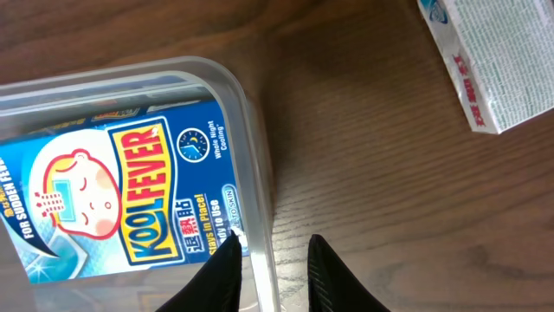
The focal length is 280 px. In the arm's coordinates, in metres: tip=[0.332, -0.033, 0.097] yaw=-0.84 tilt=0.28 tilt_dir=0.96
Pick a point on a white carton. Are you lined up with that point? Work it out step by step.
White carton: at (485, 60)
Where the gripper would land: (284, 179)
Error right in the picture ~ 0.109 m
Error up in the picture ~ 0.077 m
Picture right, in the arm's axes = (cos(yaw), sin(yaw)) = (cos(-0.84), sin(-0.84)) = (0.667, -0.745)
Picture up, in the arm's axes = (-sin(yaw), cos(yaw)) = (0.745, 0.667)
Move = error right * picture right + error up * picture up = 0.109 * (0.667, -0.745) + 0.077 * (0.745, 0.667) = (0.130, -0.030) m
Target = tip + move = (0.332, -0.033) + (0.130, -0.030) = (0.462, -0.063) m
Length of the move = sqrt(0.130**2 + (-0.030)**2) = 0.133 m
Lined up (within 0.02 m)? 0.133 >= 0.02, so no
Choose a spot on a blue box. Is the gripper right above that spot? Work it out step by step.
Blue box: at (103, 191)
Where the gripper would land: (284, 179)
Error right in the picture ~ -0.117 m
Error up in the picture ~ -0.003 m
Picture right, in the arm's axes = (cos(yaw), sin(yaw)) = (cos(-0.84), sin(-0.84)) = (0.667, -0.745)
Picture up, in the arm's axes = (-sin(yaw), cos(yaw)) = (0.745, 0.667)
Move = error right * picture right + error up * picture up = -0.117 * (0.667, -0.745) + (-0.003) * (0.745, 0.667) = (-0.080, 0.085) m
Target = tip + move = (0.332, -0.033) + (-0.080, 0.085) = (0.252, 0.052) m
Length of the move = sqrt((-0.080)**2 + 0.085**2) = 0.117 m
Lined up (within 0.02 m)? 0.117 >= 0.02, so no
